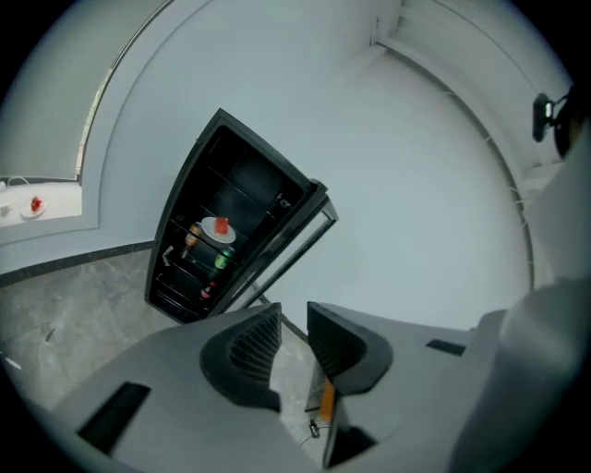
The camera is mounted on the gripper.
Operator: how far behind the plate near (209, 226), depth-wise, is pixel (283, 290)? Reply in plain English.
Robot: Looks like 26.2 inches.
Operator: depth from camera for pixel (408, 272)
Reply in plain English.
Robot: Roughly 35.2 inches.
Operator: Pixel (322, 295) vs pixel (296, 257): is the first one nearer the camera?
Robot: Nope
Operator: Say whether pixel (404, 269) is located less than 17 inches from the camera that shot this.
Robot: Nope
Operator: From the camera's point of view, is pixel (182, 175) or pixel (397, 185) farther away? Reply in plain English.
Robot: That's pixel (397, 185).
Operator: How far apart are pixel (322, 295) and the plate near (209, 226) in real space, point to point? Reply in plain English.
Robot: I'd say 38.1 inches.
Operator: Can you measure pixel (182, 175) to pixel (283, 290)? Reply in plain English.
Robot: About 42.9 inches.
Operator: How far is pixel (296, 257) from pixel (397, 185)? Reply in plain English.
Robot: My estimate is 33.5 inches.
